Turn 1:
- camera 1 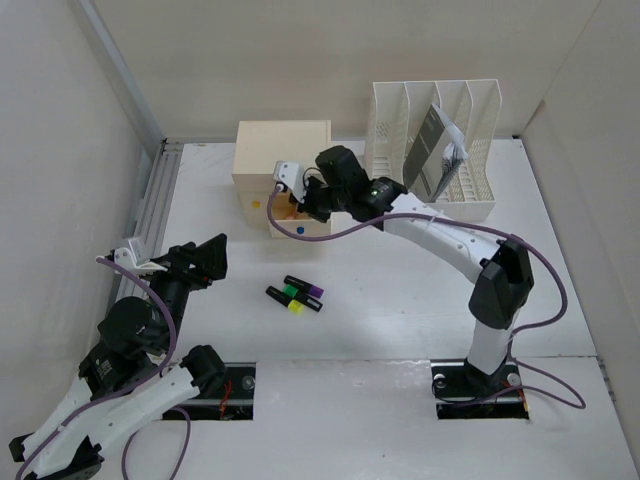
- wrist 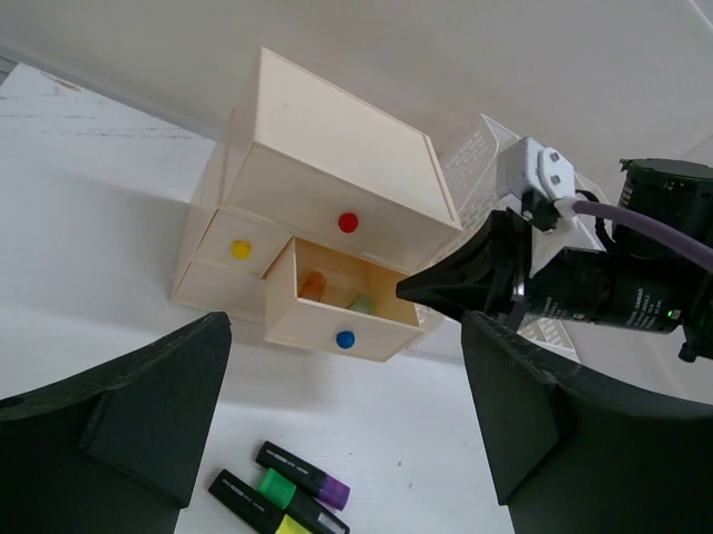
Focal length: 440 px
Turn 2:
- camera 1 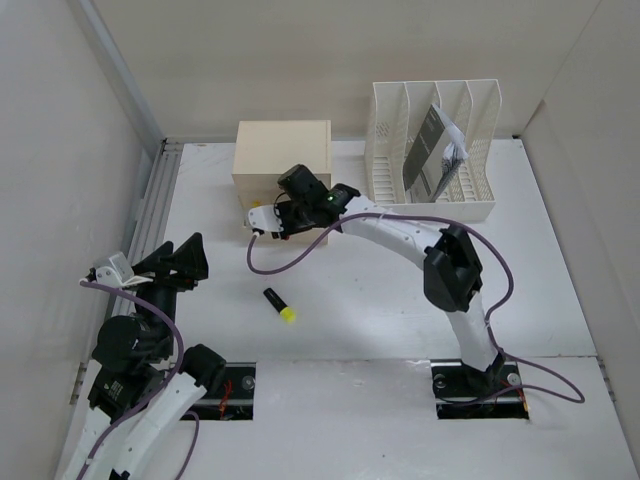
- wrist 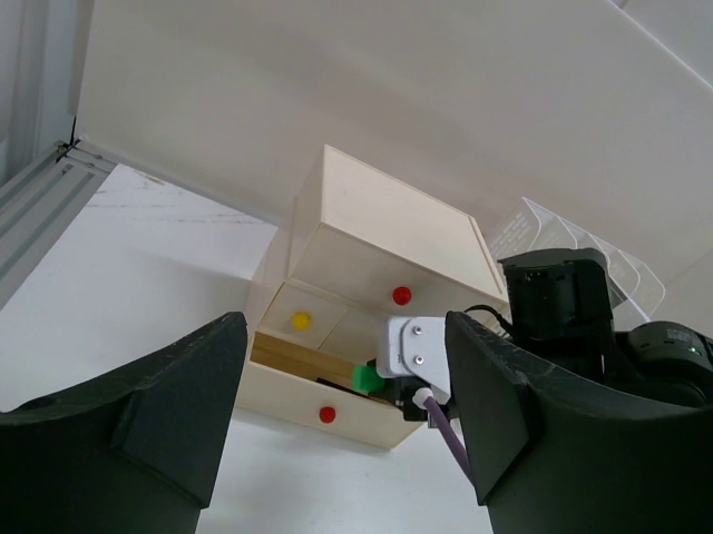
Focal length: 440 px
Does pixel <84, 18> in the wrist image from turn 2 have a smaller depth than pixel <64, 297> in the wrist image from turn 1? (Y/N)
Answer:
N
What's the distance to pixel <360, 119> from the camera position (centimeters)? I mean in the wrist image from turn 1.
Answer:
47.0 centimeters
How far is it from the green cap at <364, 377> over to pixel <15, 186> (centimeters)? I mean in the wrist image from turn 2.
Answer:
52.8 centimeters
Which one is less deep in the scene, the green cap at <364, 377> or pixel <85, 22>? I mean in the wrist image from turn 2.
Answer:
the green cap at <364, 377>
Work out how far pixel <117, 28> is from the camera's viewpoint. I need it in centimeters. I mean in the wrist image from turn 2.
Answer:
59.6 centimeters
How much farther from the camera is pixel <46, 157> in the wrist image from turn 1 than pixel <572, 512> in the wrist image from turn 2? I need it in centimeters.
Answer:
43.9 centimeters
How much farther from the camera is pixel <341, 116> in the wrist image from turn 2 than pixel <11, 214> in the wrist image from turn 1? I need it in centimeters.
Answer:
24.0 centimeters
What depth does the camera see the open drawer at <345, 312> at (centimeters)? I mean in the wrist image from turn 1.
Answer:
41.1 centimeters
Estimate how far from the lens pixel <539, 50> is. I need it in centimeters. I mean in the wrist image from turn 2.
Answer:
63.6 centimeters
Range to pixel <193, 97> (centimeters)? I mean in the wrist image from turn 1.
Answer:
66.8 centimeters
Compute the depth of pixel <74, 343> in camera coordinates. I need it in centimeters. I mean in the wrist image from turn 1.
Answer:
40.5 centimeters
